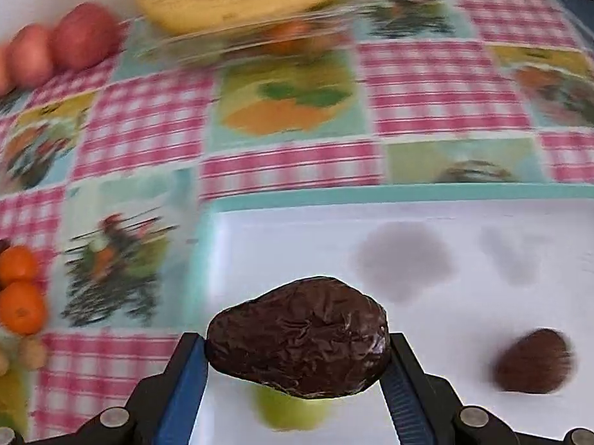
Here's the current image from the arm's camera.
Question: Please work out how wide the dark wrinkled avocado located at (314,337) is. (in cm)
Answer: Maybe 3.1 cm.

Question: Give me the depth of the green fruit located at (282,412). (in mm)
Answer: Depth: 165 mm.

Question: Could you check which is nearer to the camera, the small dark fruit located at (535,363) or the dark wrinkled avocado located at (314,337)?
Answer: The dark wrinkled avocado is closer.

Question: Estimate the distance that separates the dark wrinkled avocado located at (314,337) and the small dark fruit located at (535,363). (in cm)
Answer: Somewhere around 13.3 cm.

